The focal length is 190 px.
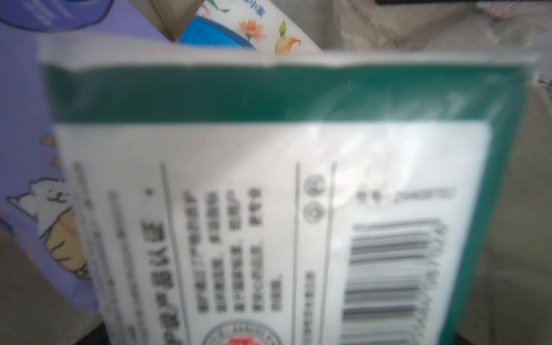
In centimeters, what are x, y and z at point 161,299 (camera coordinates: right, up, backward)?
(-2.9, -3.1, -5.0)

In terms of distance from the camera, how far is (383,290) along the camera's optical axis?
5.1cm

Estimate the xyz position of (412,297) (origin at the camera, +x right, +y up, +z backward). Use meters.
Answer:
(0.037, -0.032, -0.052)

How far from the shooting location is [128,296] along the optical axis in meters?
0.050

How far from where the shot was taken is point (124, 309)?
0.051 meters

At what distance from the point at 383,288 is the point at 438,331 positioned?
0.076 feet

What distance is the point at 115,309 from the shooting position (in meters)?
0.051

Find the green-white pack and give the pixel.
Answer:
(269, 178)

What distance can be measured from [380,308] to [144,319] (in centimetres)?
6.3

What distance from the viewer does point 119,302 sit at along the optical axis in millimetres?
50

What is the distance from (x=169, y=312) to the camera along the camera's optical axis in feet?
0.165

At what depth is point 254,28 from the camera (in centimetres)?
11.5

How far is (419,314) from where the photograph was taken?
5.3 centimetres
